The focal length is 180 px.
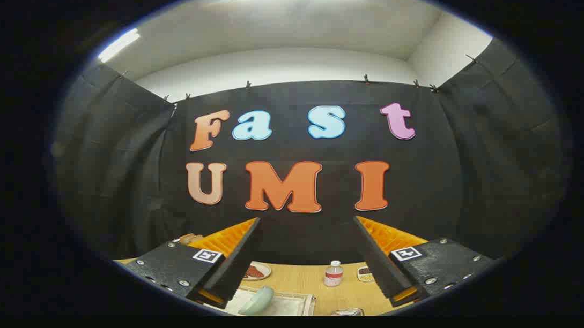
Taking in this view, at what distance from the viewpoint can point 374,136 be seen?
81.5cm

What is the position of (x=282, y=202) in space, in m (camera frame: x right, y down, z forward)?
(-0.045, 0.212, 0.823)

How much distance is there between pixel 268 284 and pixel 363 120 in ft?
3.31

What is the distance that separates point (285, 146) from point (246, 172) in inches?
9.94

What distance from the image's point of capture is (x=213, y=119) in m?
1.00

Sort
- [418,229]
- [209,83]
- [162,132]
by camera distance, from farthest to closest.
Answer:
[209,83] → [162,132] → [418,229]

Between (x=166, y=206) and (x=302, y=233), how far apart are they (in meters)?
0.85

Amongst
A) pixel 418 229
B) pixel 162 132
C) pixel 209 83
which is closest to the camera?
pixel 418 229

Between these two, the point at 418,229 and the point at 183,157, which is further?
the point at 183,157

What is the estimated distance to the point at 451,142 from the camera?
2.380 feet

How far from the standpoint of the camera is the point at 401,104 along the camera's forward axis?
0.84m

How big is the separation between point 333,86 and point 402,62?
65.40 inches

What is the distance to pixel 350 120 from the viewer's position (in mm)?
851

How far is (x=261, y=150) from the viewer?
2.938 ft

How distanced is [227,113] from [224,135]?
0.539 ft

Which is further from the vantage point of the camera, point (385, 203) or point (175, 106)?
point (175, 106)

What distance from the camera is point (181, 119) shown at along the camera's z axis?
3.412ft

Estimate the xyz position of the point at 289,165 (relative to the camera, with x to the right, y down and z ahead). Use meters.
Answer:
(-0.011, 0.009, 0.855)

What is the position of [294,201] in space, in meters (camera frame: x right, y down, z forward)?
(0.009, 0.207, 0.814)

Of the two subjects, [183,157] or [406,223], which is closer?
[406,223]

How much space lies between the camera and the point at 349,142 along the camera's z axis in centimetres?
83.2

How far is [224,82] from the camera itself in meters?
1.46

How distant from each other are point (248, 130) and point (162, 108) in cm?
74.2
